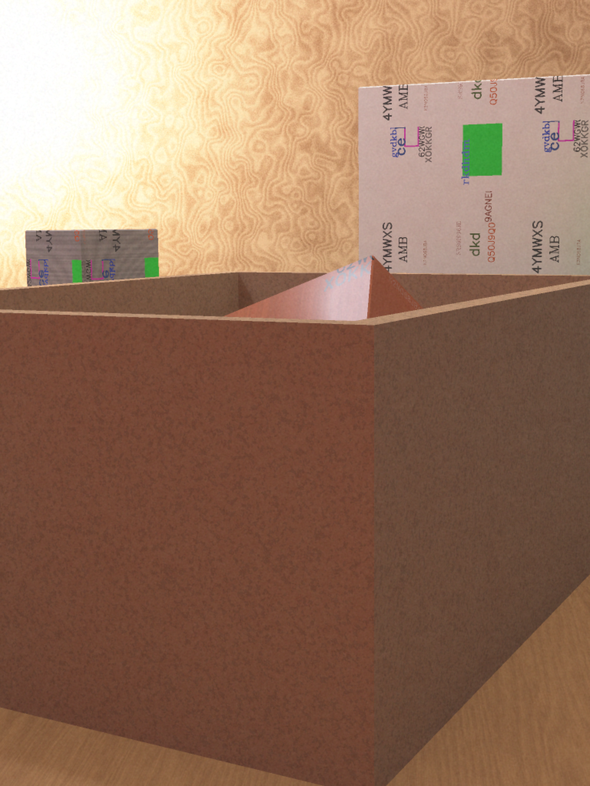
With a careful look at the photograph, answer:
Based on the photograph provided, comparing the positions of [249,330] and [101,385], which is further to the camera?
[101,385]

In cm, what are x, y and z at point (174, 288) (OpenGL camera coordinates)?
(-8.2, 7.1, -79.5)

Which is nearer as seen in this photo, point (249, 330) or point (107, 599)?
point (249, 330)

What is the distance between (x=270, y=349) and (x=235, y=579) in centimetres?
8.8

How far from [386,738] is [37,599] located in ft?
0.51

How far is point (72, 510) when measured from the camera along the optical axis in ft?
1.54

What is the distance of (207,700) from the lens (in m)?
0.45

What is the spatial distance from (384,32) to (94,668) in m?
0.96

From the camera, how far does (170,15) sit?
1.29 m

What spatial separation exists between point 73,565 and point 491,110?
528mm

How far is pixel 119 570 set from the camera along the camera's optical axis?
46.1cm

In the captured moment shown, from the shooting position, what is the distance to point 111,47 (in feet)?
4.27

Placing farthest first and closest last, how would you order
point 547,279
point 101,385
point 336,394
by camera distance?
1. point 547,279
2. point 101,385
3. point 336,394

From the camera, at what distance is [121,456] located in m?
0.45

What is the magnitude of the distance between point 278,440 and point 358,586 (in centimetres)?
5.9

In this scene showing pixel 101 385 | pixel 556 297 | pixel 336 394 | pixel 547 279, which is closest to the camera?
pixel 336 394

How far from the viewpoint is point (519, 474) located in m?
0.55

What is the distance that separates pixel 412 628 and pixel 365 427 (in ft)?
0.29

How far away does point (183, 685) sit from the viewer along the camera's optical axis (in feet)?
1.49

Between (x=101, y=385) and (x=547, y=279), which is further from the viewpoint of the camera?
(x=547, y=279)

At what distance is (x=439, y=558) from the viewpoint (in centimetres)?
46.3

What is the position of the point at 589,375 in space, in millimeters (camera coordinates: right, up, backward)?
(165, 10, -656)

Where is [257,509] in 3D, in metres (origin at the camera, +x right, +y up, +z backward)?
(-0.014, -0.042, -0.427)
